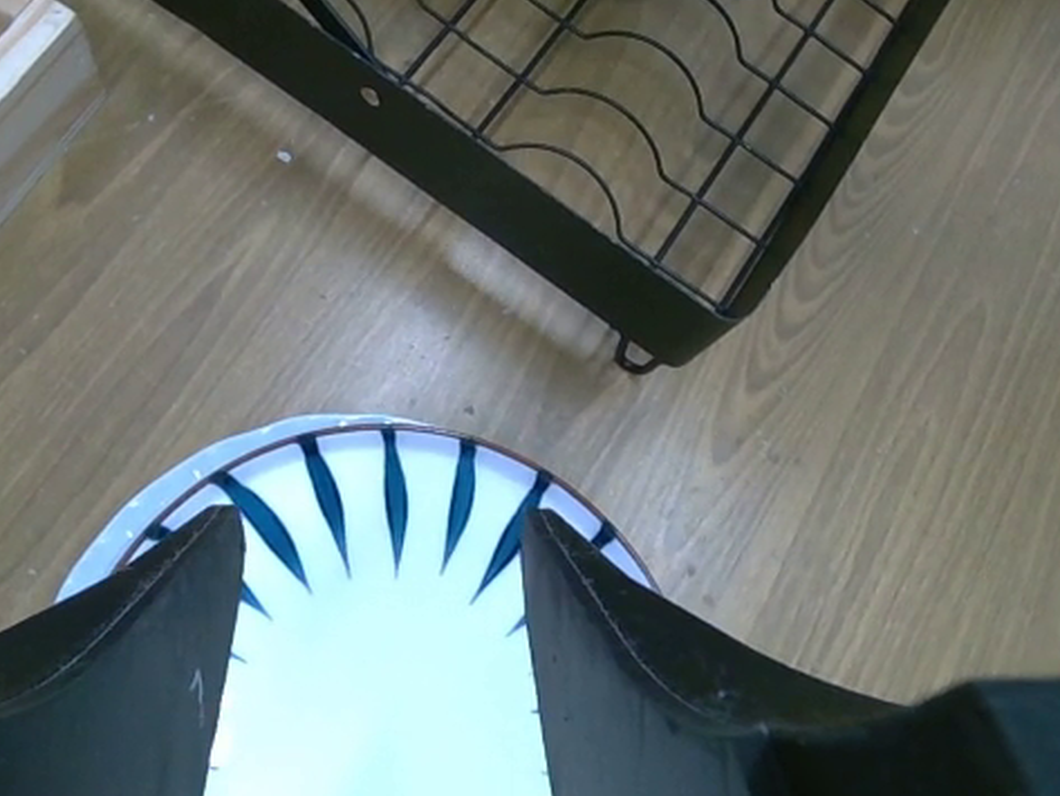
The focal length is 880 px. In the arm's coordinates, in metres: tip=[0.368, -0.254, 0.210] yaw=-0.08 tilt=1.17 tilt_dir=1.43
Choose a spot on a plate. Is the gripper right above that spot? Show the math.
Plate: at (379, 794)
Going straight down, the gripper lands at: (345, 603)
Gap right in the image: about 0.012 m
Gap up in the image: about -0.059 m
Image right, in the arm's axes = (cos(yaw), sin(yaw)) = (cos(-0.08), sin(-0.08)) = (0.997, -0.080)
Image up, in the arm's axes = (-sin(yaw), cos(yaw)) = (0.080, 0.997)
Move = gap right * image right + gap up * image up = 0.012 * (0.997, -0.080) + (-0.059) * (0.080, 0.997) = (0.007, -0.060) m
New position = tip + move = (0.368, -0.254) + (0.007, -0.060) = (0.375, -0.314) m
Distance to move = sqrt(0.007^2 + (-0.060)^2) = 0.060 m
Lined up (within 0.02 m)? 0.060 >= 0.02, so no
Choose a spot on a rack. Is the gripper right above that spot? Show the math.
Rack: at (639, 84)
Going straight down, the gripper lands at: (345, 603)
Gap right in the image: about 0.132 m
Gap up in the image: about 0.236 m
Image right, in the arm's axes = (cos(yaw), sin(yaw)) = (cos(-0.08), sin(-0.08)) = (0.997, -0.080)
Image up, in the arm's axes = (-sin(yaw), cos(yaw)) = (0.080, 0.997)
Move = gap right * image right + gap up * image up = 0.132 * (0.997, -0.080) + 0.236 * (0.080, 0.997) = (0.150, 0.225) m
New position = tip + move = (0.368, -0.254) + (0.150, 0.225) = (0.518, -0.029) m
Distance to move = sqrt(0.150^2 + 0.225^2) = 0.270 m
Lined up (within 0.02 m)? 0.270 >= 0.02, so no
